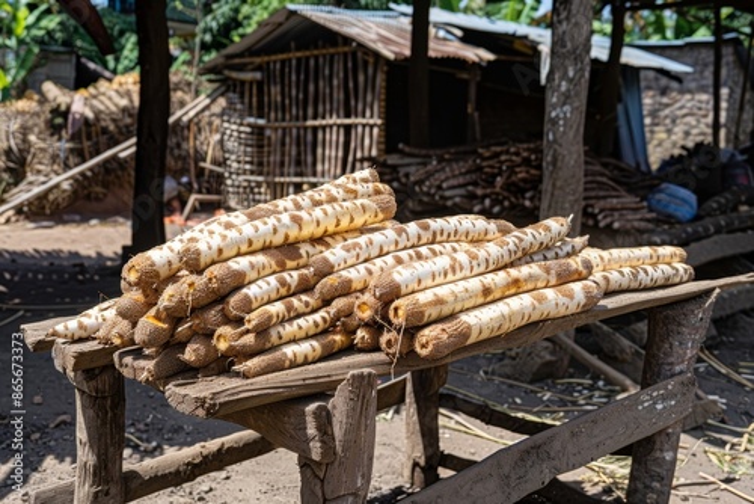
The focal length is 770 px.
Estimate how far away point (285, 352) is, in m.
2.270
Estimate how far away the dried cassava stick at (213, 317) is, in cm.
221.5
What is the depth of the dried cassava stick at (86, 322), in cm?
268.2
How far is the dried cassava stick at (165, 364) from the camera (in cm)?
224.4
